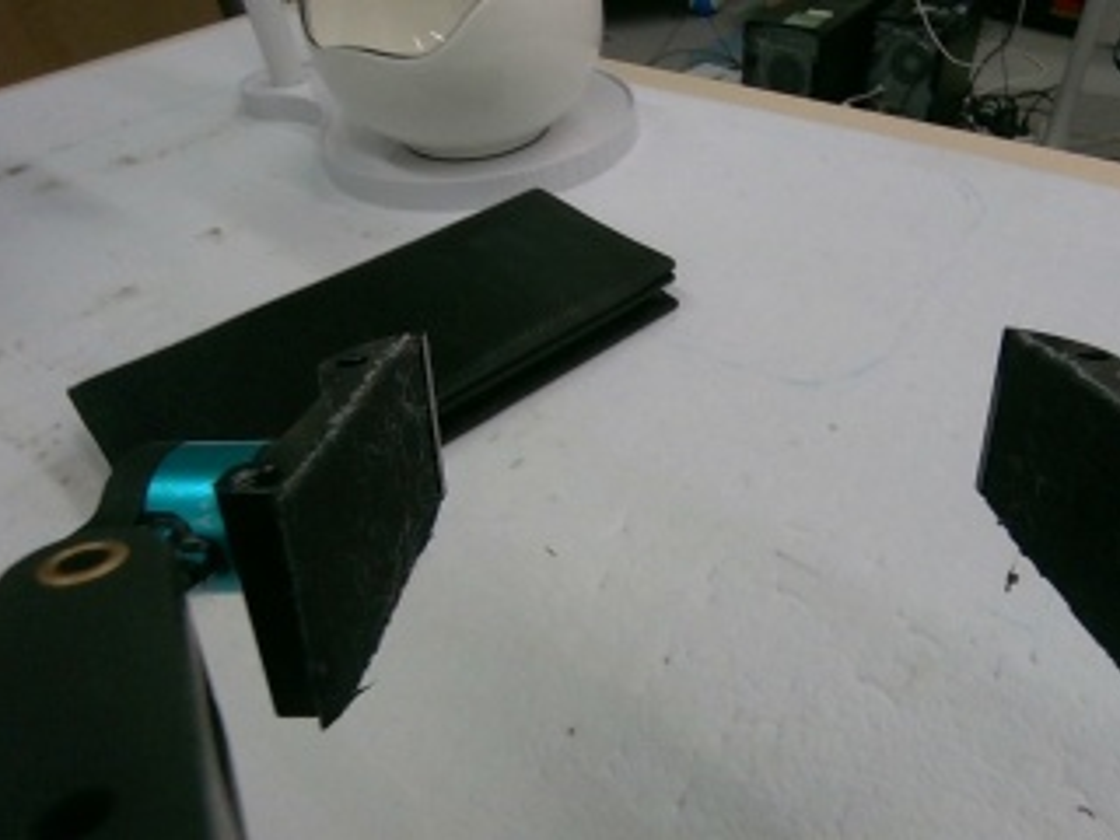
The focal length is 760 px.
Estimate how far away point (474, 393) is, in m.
0.24
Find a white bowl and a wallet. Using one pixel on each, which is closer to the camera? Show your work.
White bowl: at (453, 75), depth ≈ 31.3 cm
Wallet: at (523, 288), depth ≈ 26.9 cm
Depths: 26.9 < 31.3
Closer: wallet
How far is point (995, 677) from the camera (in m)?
0.18
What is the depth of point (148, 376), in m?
0.24
